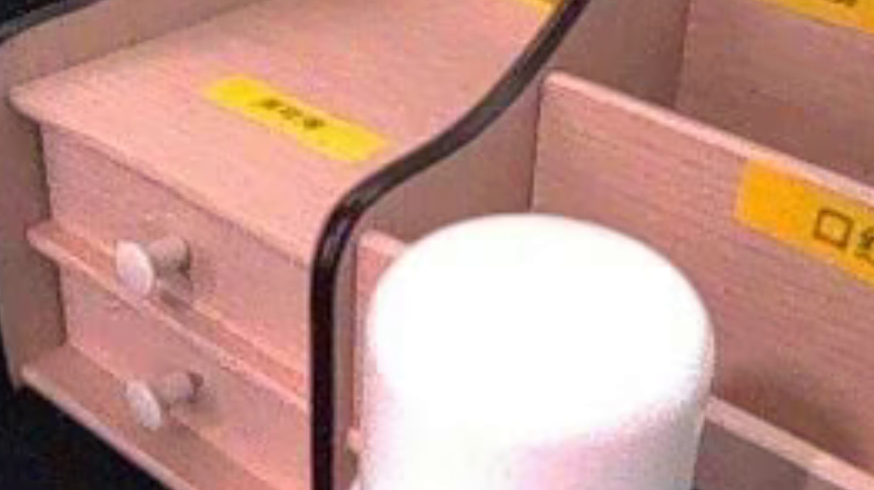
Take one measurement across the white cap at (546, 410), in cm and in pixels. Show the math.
Physical size ≈ 3.3 cm
Edge pixels: (364, 384), (698, 432)
Size in the image = √((698 - 364)² + (432 - 384)²) = 337 px
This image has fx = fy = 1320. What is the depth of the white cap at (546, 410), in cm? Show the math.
Distance = focal length × physical size / size in the image = 1320 × 3.3 / 337 = 12.9 cm
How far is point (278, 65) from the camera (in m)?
0.323
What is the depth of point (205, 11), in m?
0.343
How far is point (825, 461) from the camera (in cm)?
19.6
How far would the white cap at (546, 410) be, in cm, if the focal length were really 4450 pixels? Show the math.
Distance = focal length × physical size / size in the image = 4450 × 3.3 / 337 = 43.6 cm
